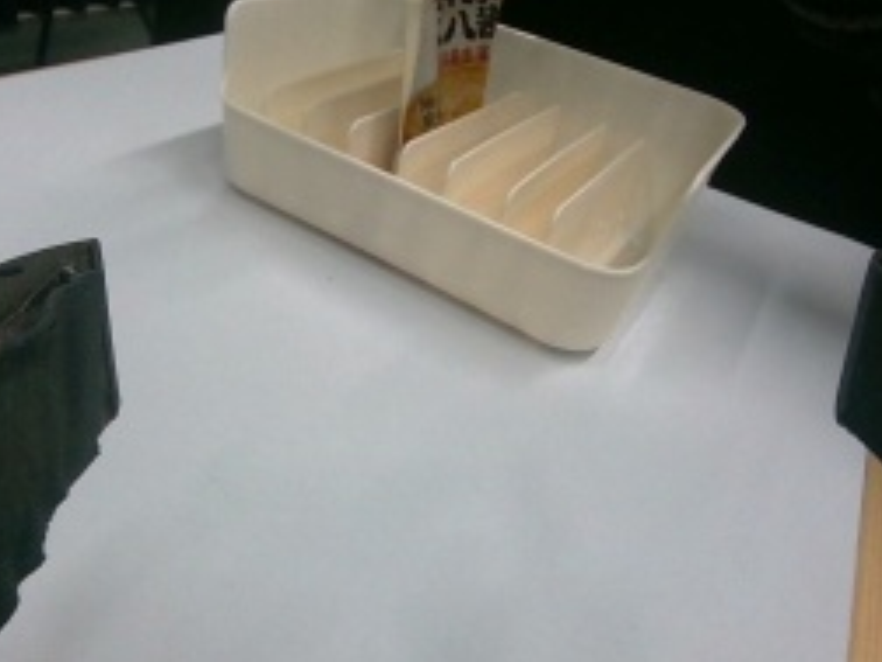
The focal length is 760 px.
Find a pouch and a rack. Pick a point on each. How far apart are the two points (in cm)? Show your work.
Pouch: pixel (460, 22), depth: about 36.1 cm
Rack: pixel (488, 250), depth: about 31.6 cm
Difference in the image plane: about 10.8 cm
Depth difference = 36.1 - 31.6 = 4.5 cm
Distance = sqrt(difference in the image plane^2 + depth difference^2) = sqrt(10.8^2 + 4.5^2) = 11.7 cm
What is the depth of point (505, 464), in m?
0.268
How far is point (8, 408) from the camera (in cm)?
6.9
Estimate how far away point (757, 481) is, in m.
0.284
